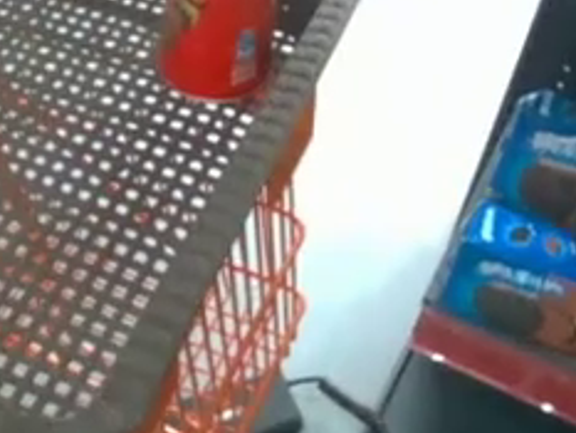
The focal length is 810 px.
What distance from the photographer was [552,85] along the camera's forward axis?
0.766m

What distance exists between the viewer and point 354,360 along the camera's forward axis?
1.147m

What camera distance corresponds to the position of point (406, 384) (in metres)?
1.103

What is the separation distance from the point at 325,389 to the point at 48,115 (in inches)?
29.87

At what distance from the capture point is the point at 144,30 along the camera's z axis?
509 mm

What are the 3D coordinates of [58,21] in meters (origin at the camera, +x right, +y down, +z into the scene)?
(-0.146, -0.124, 0.511)

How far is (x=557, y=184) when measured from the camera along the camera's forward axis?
751 mm

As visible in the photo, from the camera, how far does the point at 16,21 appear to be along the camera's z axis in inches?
20.00

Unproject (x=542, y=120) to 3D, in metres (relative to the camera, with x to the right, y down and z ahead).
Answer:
(0.217, -0.082, 0.735)

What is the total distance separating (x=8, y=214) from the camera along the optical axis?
41.6 cm

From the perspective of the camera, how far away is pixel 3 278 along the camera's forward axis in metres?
0.392

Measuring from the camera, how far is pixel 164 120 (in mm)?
466

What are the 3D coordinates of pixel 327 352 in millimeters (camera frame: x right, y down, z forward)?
(55, 194, 1174)
